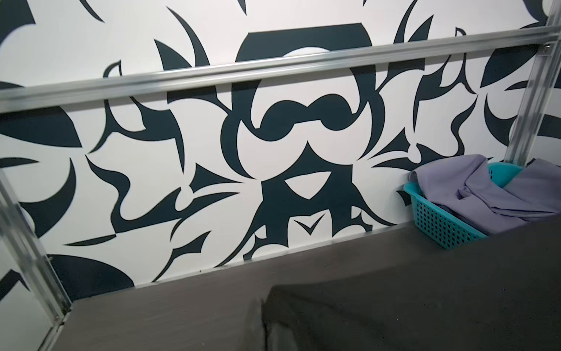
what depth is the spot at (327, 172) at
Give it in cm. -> That's 61.2 centimeters.
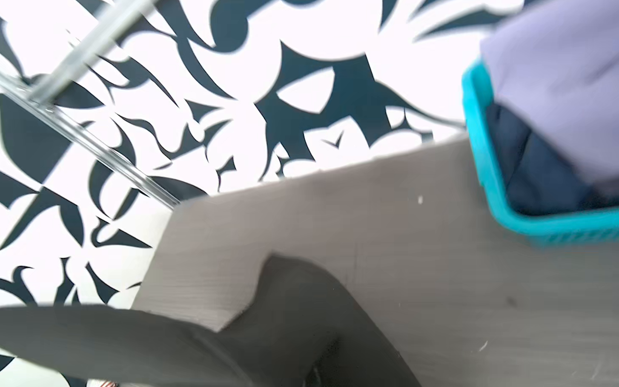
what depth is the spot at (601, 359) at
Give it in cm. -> That's 28.3 centimeters.
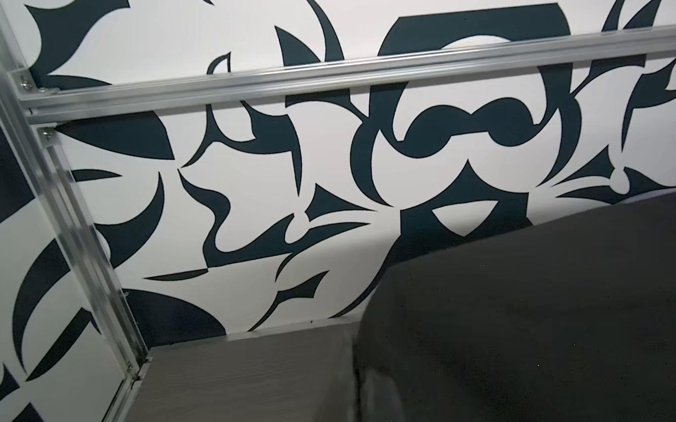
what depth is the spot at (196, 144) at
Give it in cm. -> That's 48.9 centimeters.
